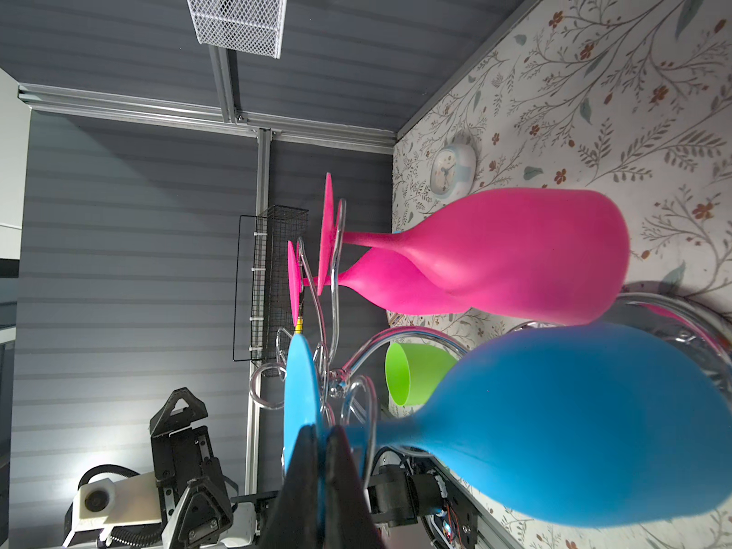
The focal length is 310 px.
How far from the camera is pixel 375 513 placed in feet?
1.86

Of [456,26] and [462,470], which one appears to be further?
[456,26]

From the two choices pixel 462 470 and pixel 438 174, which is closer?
pixel 462 470

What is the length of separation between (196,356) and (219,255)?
256 millimetres

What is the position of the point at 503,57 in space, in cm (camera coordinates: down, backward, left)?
(-32.2, -51.4, -21.2)

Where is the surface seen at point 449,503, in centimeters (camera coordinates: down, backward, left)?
(39.6, -60.4, -14.7)

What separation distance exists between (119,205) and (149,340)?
33.2 centimetres

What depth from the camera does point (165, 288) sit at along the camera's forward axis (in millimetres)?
734

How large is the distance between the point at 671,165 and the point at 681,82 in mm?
69

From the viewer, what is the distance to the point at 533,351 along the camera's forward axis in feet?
0.47

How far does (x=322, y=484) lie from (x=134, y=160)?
92.6 centimetres

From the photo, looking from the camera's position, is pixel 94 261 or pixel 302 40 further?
pixel 94 261

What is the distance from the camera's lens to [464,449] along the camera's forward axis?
12.9 centimetres

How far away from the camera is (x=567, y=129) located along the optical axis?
0.41 meters

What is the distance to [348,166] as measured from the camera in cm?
91.3

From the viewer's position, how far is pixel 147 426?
71.6 centimetres

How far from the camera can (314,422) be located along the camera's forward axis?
0.09 metres
